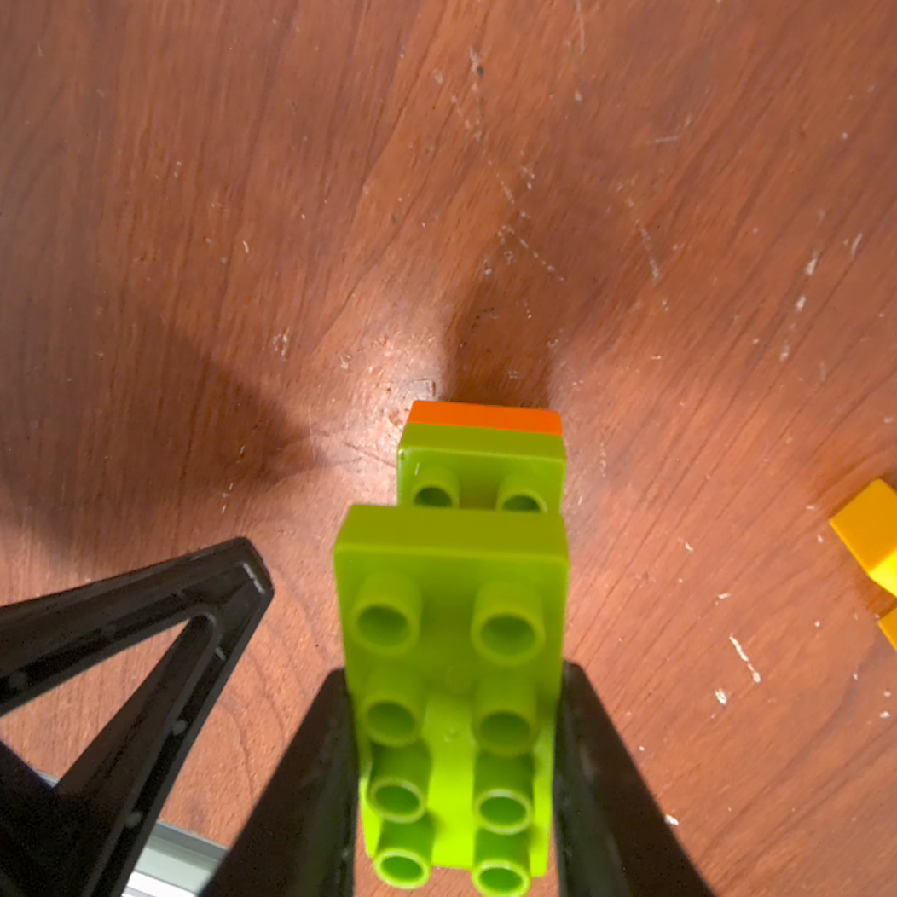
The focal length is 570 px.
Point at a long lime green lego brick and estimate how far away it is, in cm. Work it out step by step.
Pixel: (486, 468)
Opposite edges: (398, 463), (564, 472)
Span in the image = sqrt((564 - 398)**2 + (472 - 463)**2) = 166 px
Real span ~ 3.0 cm
Depth = focal length * real span / span in the image = 570 * 3.0 / 166 = 10.3 cm
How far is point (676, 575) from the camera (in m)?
0.157
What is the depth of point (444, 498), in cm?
10.5
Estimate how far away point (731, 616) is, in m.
0.160
